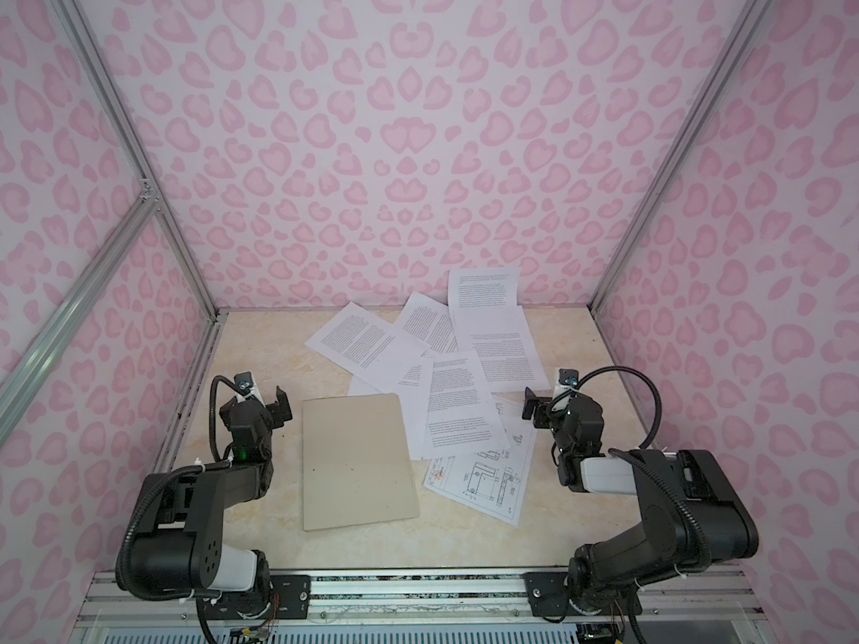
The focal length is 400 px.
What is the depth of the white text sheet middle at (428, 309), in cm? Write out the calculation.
Actual span ≈ 14.0 cm
Edges: (405, 304), (451, 314)
Span in the image = √((451 - 405)² + (314 - 304)²) = 47 px
Distance from the camera = focal length × actual span / span in the image = 400 × 14.0 / 47 = 119.1 cm
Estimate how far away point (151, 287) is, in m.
0.980
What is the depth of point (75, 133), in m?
0.740
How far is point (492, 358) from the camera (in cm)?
111.1
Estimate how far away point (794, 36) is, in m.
0.657
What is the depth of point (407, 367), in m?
1.090
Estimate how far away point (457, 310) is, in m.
1.209
